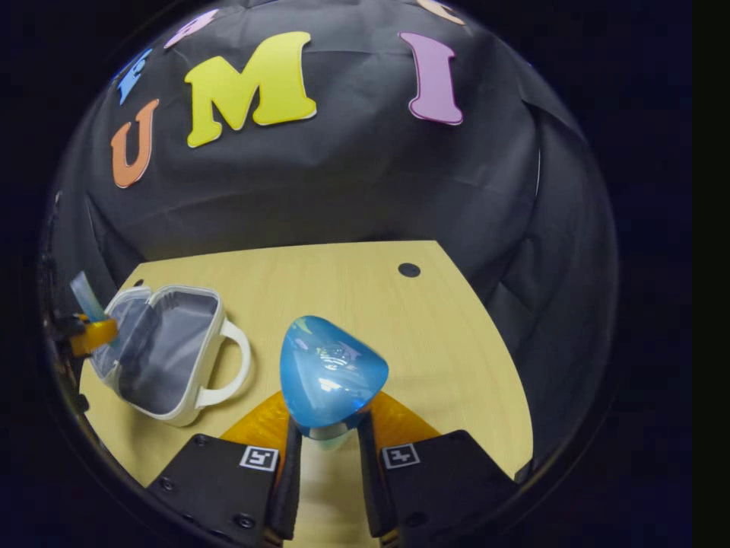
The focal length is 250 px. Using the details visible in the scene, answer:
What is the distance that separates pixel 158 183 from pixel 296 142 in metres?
0.421

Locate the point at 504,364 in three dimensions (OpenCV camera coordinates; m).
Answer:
(0.281, 0.186, 0.401)

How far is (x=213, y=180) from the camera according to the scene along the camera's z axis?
53.9 cm

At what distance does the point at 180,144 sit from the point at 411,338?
77.4 centimetres

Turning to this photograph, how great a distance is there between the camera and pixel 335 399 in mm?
75

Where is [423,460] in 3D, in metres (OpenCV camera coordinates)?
(0.025, 0.073, 0.063)

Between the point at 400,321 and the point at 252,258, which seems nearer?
the point at 400,321

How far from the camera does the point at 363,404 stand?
76 mm

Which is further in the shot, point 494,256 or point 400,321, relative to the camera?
point 494,256

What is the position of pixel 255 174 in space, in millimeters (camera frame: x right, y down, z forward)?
(-271, -304, 562)

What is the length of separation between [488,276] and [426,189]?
0.518 metres

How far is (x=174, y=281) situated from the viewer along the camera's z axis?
548mm

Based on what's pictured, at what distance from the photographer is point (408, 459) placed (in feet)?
0.210

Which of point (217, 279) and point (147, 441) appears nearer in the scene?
point (147, 441)

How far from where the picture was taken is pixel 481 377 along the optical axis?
1.240 feet

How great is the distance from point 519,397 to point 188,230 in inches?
37.76

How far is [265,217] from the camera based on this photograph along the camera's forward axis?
25.37 inches

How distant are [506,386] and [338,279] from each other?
0.445 meters

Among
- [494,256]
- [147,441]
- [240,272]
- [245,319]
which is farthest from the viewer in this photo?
[494,256]

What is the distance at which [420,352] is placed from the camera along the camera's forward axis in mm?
418

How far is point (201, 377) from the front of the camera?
282 millimetres

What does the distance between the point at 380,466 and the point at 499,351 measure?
1.523 ft

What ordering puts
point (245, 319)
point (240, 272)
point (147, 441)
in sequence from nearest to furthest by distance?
point (147, 441) → point (245, 319) → point (240, 272)
